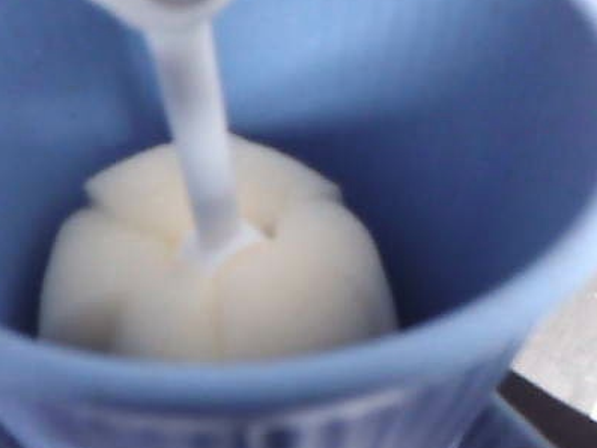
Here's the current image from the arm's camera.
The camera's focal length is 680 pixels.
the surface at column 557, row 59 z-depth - 82 mm
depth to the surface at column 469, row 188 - 102 mm
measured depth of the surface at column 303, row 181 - 113 mm
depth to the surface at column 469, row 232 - 103 mm
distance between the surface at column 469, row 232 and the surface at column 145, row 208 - 50 mm
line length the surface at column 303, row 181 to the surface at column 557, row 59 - 44 mm
